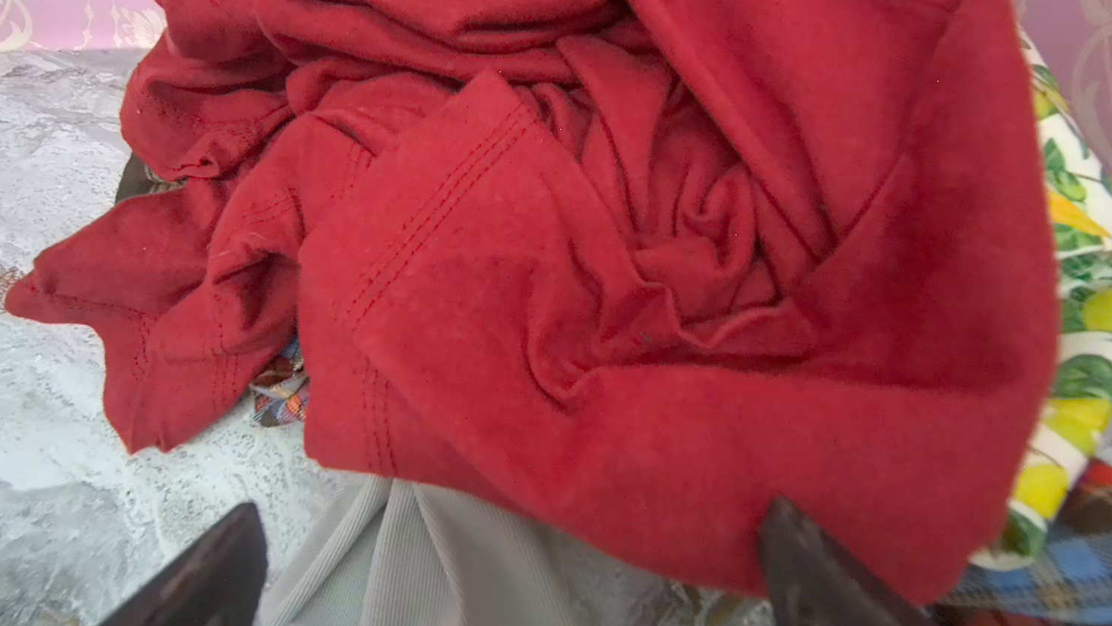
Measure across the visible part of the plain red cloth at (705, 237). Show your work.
True size ≈ 31.7 cm
Opposite edges: (123, 106), (1057, 317)
Size in pixels = √((1057 - 123)² + (317 - 106)²) = 958 px
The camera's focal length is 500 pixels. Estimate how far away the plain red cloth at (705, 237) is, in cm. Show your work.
Depth = focal length · true size / size in pixels = 500 · 31.7 / 958 = 16.5 cm
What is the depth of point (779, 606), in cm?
8.1
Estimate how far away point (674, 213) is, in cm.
15.7
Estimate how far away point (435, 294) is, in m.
0.136
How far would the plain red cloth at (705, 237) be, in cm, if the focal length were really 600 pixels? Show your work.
Depth = focal length · true size / size in pixels = 600 · 31.7 / 958 = 19.9 cm
